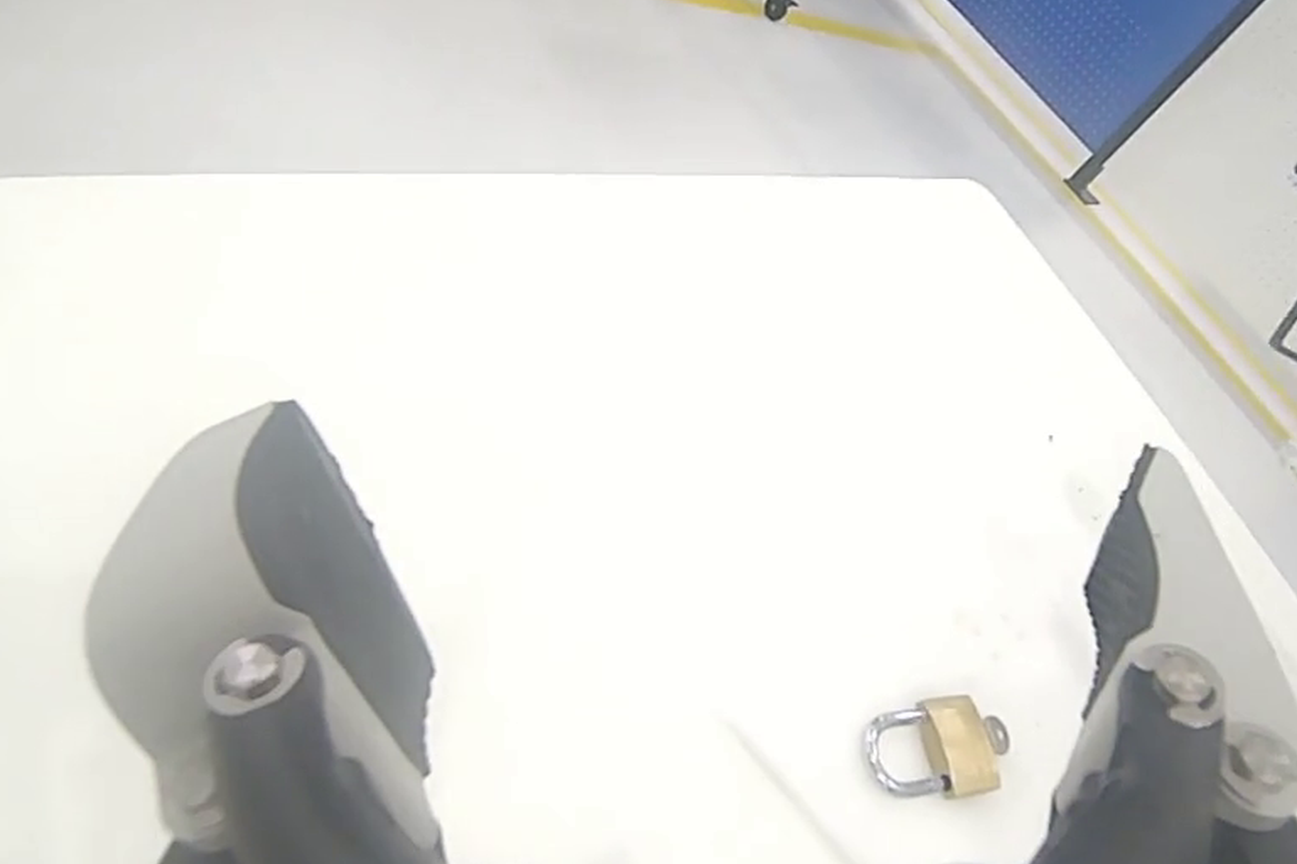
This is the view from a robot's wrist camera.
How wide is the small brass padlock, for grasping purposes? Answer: 0.044 m
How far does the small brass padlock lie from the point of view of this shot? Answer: 0.395 m
